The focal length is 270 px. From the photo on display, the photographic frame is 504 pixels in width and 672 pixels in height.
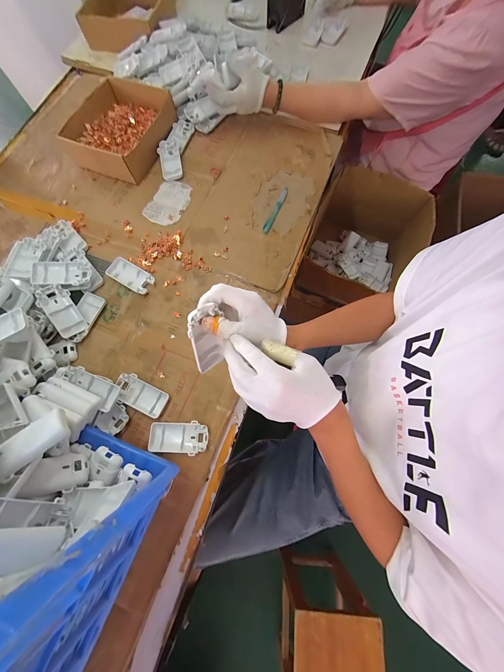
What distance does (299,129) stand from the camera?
638mm

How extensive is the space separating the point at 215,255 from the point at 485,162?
168.7 cm

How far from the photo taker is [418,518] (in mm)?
264

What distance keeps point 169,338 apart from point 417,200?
78.5cm

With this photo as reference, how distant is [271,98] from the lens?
572mm

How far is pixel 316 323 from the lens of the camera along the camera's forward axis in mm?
385

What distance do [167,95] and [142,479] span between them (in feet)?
2.45

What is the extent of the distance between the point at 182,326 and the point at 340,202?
0.67m

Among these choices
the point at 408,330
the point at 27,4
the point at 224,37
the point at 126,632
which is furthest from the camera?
the point at 27,4

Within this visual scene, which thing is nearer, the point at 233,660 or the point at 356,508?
the point at 356,508

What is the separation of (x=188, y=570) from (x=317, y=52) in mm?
1136

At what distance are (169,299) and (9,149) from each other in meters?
0.58

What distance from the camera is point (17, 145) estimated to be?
2.127 feet

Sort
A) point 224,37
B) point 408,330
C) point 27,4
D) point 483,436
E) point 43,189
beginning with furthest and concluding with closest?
point 27,4 > point 224,37 > point 43,189 > point 408,330 > point 483,436

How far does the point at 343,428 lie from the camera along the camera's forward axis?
1.048 feet

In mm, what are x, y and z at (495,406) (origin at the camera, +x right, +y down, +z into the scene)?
(197, 57, 217)

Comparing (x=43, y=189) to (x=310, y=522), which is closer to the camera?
(x=310, y=522)

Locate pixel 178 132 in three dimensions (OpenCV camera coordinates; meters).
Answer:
(-0.172, -0.474, 0.622)

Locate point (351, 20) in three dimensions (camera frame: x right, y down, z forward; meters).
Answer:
(0.261, -0.831, 0.702)

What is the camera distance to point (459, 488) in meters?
0.23

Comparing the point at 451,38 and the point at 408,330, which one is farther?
the point at 451,38

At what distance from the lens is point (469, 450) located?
0.752ft

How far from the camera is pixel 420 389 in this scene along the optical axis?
0.28 meters
